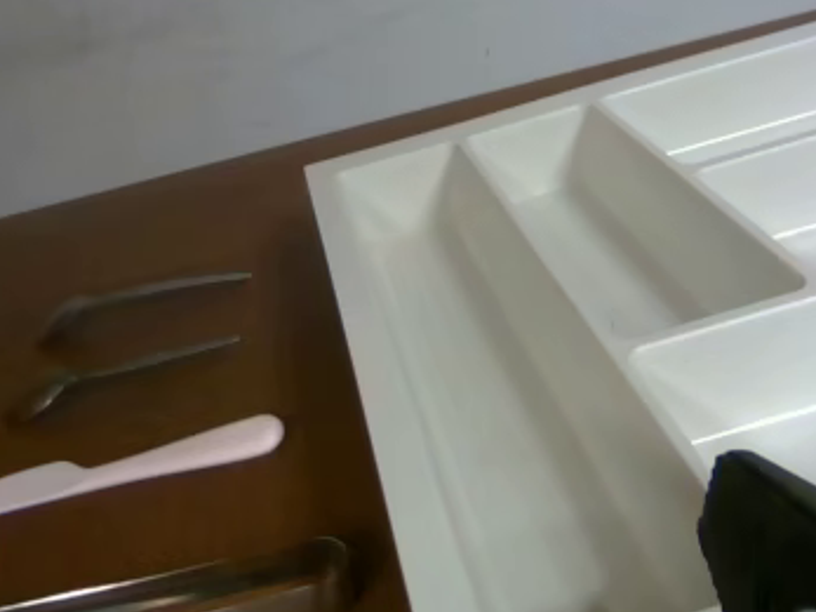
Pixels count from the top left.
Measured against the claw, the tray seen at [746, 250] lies right.
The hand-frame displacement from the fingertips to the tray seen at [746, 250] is 6 in to the right, 3 in down and 8 in forward.
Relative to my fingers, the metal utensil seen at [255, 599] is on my left.
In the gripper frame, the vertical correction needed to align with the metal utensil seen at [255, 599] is 7 in down.
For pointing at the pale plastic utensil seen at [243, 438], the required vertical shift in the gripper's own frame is down.
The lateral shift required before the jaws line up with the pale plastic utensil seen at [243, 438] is 2 in to the left.
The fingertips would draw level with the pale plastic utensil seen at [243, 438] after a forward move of 8 in.
